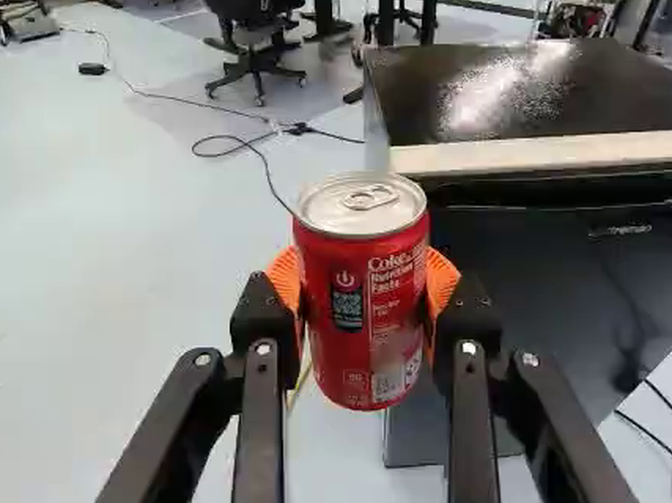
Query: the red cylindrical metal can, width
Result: approximately 50 millimetres
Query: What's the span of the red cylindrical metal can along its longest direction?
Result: approximately 115 millimetres
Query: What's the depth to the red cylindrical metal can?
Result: approximately 147 millimetres
